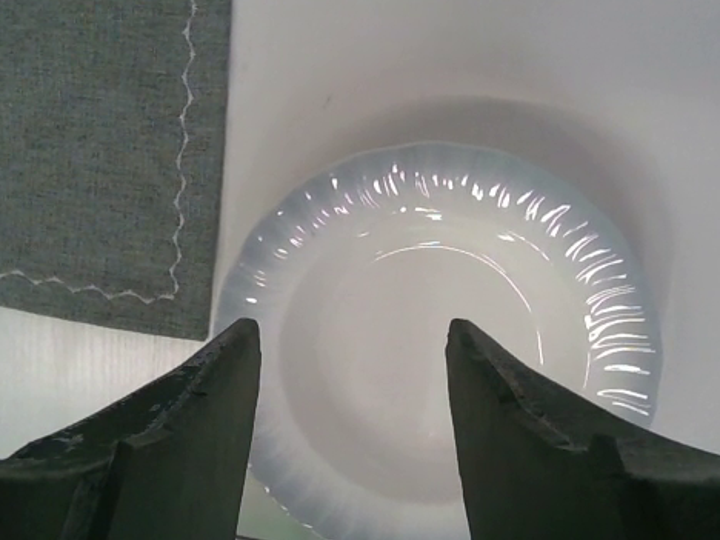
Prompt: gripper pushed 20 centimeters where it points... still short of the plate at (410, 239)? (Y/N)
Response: N

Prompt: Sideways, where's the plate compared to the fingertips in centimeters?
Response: 3 to the right

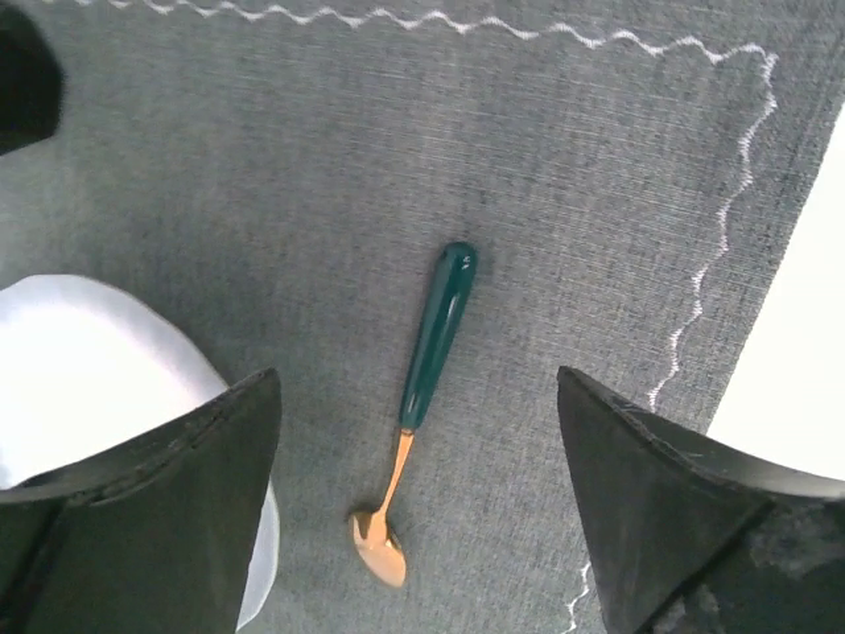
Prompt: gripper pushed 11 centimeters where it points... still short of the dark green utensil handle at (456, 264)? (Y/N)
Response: N

